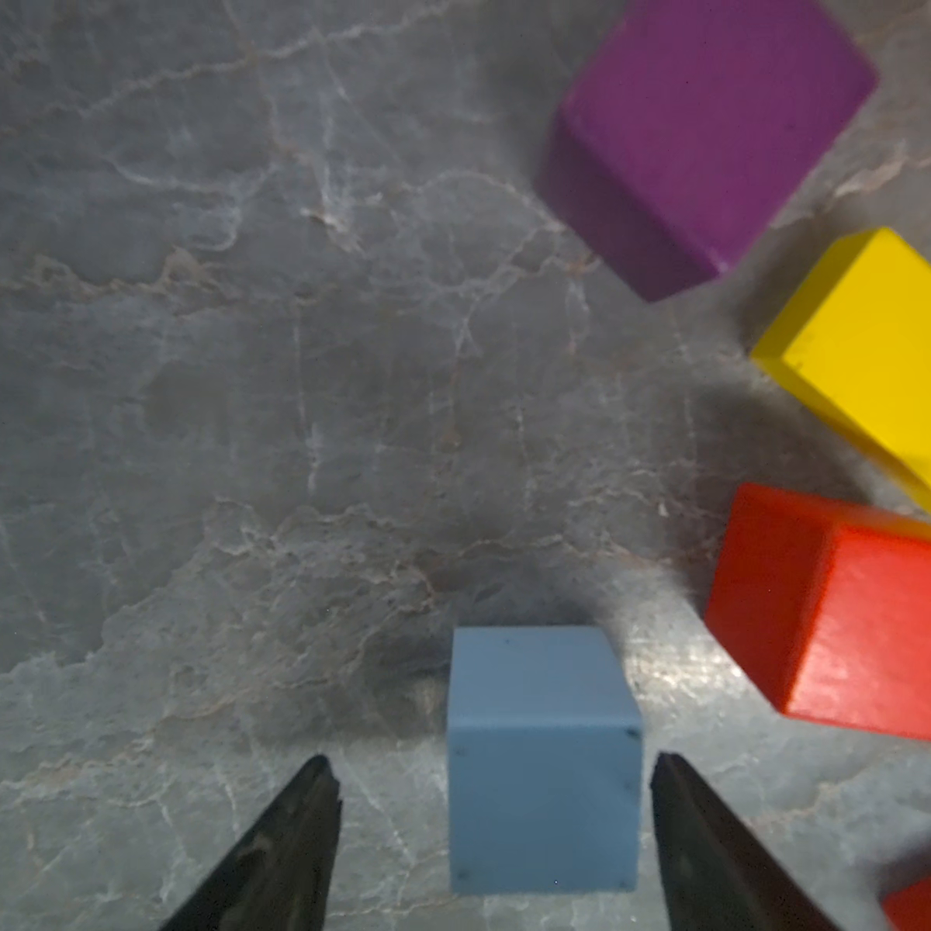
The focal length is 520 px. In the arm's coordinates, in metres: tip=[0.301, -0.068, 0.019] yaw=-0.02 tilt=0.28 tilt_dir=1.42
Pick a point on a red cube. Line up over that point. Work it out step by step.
Red cube: at (856, 611)
Spot straight below the gripper: (494, 764)
Gap right in the image ≈ 0.052 m
Gap up in the image ≈ 0.034 m
Image right, in the arm's axes = (cos(yaw), sin(yaw)) = (cos(-0.02), sin(-0.02)) = (1.000, -0.020)
Image up, in the arm's axes = (-sin(yaw), cos(yaw)) = (0.020, 1.000)
Move = gap right * image right + gap up * image up = 0.052 * (1.000, -0.020) + 0.034 * (0.020, 1.000) = (0.053, 0.033) m
Target = tip + move = (0.301, -0.068) + (0.053, 0.033) = (0.354, -0.035) m
Length of the move = sqrt(0.053^2 + 0.033^2) = 0.062 m
Already lined up (within 0.02 m)? 0.062 >= 0.02, so no
